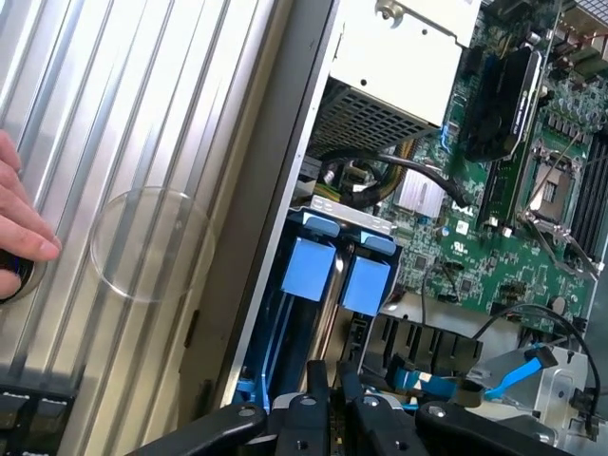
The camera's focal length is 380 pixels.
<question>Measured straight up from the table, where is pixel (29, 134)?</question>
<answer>0.0 cm</answer>
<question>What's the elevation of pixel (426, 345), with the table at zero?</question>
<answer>9.7 cm</answer>
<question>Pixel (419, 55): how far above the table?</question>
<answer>17.1 cm</answer>
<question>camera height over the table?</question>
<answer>33.0 cm</answer>
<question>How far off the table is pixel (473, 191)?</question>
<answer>2.1 cm</answer>
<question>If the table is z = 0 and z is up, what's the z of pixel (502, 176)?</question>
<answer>3.7 cm</answer>
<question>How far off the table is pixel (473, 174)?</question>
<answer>2.1 cm</answer>
